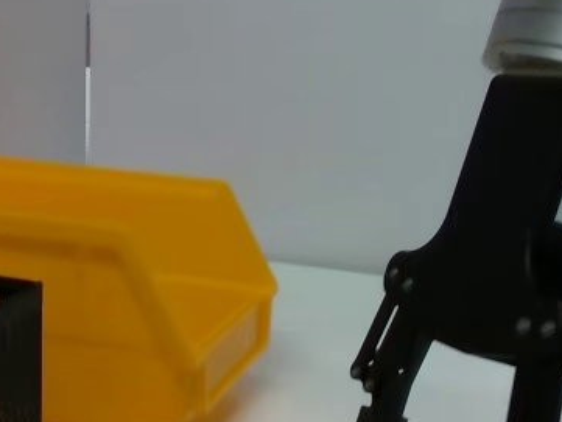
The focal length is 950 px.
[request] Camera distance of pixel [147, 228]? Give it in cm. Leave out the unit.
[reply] 55.5
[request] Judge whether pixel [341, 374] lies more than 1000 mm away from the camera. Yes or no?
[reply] No
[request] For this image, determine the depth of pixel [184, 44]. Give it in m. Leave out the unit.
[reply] 0.843
